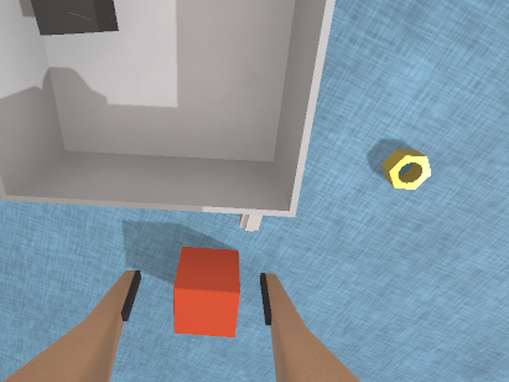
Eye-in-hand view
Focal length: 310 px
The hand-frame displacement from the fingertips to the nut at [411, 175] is 115 mm right, 26 mm up and 53 mm forward.
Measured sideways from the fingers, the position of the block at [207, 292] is 2 mm right.
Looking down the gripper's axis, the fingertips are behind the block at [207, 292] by 19 mm.
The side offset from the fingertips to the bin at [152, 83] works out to 27 mm left.
